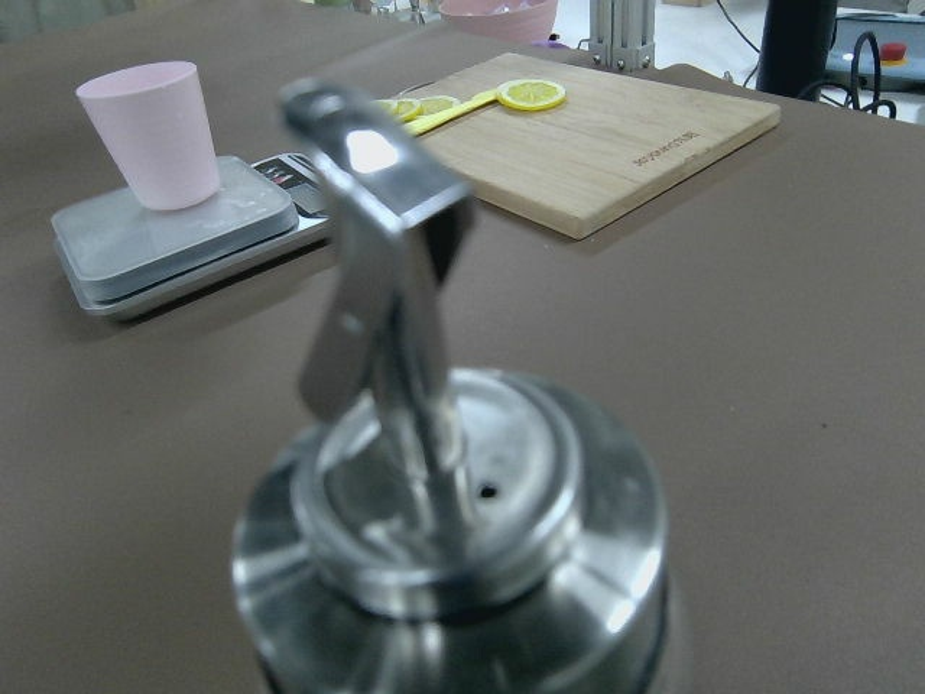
What does the pink cup at <146, 109> measure lengthwise in cm?
Answer: 10.4
